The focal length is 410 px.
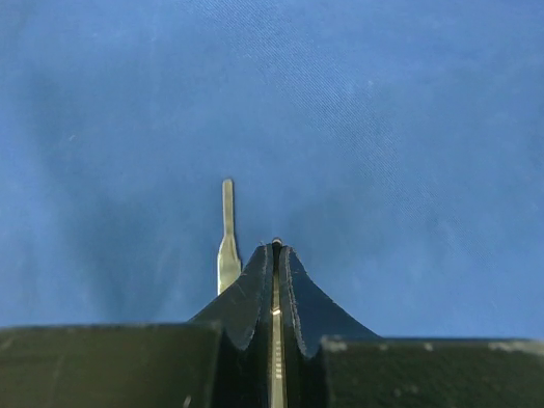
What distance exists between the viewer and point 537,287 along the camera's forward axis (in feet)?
0.59

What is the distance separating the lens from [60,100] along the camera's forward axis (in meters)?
0.15

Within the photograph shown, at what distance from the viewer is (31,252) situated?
159mm

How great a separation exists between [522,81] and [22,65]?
185 mm

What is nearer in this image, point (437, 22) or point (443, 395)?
point (443, 395)

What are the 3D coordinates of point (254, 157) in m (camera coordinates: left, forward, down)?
(0.006, 0.156, -0.018)

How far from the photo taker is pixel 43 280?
162 millimetres

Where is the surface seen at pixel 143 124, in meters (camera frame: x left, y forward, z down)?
(0.047, 0.150, -0.029)

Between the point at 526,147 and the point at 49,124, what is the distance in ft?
0.61

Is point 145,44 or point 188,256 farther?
point 188,256

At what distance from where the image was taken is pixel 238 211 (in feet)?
0.53

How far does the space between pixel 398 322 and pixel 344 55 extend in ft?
0.38

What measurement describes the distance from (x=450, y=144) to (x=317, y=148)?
5.3 cm

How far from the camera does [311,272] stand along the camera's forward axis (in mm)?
170

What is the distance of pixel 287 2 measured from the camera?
0.14 meters

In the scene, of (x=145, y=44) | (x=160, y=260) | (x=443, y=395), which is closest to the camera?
(x=443, y=395)

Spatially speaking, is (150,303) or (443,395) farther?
(150,303)

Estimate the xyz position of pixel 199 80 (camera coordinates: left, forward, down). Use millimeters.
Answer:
(26, 148, -45)

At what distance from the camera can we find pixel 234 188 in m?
0.16

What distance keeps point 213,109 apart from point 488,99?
10.6cm

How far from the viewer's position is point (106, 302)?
0.547ft

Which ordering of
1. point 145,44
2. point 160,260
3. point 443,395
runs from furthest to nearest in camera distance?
point 160,260, point 145,44, point 443,395
